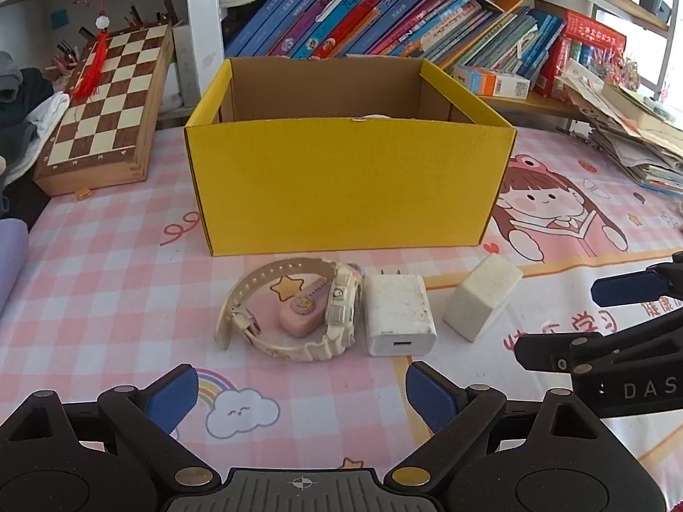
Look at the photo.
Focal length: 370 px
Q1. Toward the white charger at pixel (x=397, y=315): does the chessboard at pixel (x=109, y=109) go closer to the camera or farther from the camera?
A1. Closer.

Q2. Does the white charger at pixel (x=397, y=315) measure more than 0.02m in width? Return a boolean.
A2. True

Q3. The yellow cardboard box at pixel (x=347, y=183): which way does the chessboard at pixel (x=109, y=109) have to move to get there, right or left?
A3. Right.

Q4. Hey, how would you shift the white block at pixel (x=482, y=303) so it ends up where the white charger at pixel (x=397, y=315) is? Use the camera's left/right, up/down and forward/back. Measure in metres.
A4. Left: 0.056m; down: 0.008m; forward: 0.009m.

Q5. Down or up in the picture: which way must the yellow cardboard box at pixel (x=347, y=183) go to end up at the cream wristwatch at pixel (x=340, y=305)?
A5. Down.

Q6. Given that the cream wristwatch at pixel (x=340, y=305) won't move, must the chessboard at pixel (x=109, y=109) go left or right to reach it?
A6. Right.

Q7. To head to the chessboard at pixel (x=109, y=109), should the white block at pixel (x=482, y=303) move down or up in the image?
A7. Up.

